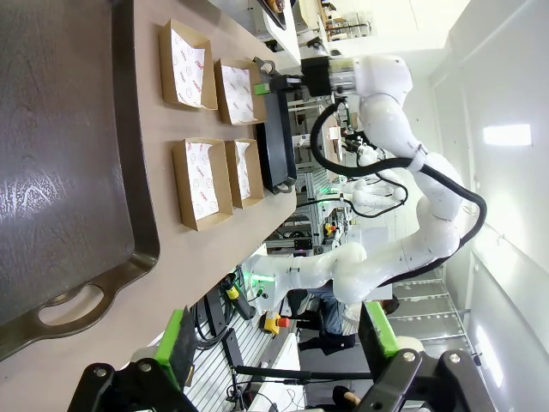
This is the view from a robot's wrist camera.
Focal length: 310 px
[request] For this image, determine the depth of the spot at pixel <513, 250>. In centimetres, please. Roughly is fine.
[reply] 239 cm
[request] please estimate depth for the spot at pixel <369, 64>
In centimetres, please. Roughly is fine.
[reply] 59 cm
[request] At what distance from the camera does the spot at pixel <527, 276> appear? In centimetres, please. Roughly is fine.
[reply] 208 cm
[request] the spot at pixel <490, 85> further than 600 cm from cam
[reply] no
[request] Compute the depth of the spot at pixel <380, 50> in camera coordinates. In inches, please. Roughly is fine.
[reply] 144 in
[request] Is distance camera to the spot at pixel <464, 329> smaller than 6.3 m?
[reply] yes
